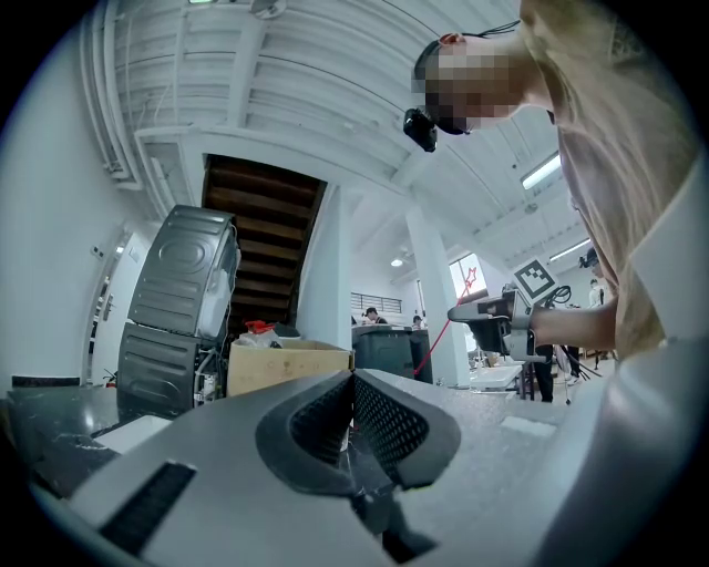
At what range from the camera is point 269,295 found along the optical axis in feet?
7.791

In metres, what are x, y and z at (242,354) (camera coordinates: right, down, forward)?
(-0.447, 0.275, 0.559)

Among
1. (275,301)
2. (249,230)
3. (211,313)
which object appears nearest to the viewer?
(211,313)

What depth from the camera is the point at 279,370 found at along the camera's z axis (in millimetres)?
598

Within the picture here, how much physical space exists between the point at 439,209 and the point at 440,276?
4.047 feet

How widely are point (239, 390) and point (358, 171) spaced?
1812mm

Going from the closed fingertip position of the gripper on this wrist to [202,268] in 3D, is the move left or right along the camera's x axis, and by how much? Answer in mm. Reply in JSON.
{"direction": "left", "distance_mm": 921}

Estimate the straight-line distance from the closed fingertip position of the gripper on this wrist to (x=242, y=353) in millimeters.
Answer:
676

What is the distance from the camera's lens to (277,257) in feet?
6.419

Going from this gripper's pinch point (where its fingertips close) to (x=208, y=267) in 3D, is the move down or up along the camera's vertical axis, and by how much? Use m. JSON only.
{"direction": "up", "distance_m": 0.162}

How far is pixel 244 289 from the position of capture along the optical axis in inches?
82.79

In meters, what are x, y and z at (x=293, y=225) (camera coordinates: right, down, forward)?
(-0.754, -0.728, 1.890)

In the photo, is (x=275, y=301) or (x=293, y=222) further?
(x=275, y=301)

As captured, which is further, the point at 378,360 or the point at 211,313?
the point at 378,360

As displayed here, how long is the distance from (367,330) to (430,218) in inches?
55.88

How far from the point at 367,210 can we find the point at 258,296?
3.221 metres

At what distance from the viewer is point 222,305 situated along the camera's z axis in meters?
0.951

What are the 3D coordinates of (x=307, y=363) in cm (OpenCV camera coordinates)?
(-20.2, 33.1, 65.3)

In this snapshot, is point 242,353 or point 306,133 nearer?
point 242,353

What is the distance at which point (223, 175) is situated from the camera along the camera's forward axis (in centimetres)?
127.0

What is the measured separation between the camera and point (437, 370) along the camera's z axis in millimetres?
1252

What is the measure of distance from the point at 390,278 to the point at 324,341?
246.50 inches

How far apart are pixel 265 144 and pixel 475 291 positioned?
23.789ft

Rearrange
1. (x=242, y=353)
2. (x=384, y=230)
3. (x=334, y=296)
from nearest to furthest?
1. (x=242, y=353)
2. (x=334, y=296)
3. (x=384, y=230)

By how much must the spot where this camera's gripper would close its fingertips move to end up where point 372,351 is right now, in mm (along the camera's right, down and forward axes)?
(126, 459, 1128)

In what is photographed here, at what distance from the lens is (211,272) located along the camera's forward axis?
0.829m

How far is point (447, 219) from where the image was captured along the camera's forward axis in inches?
81.73
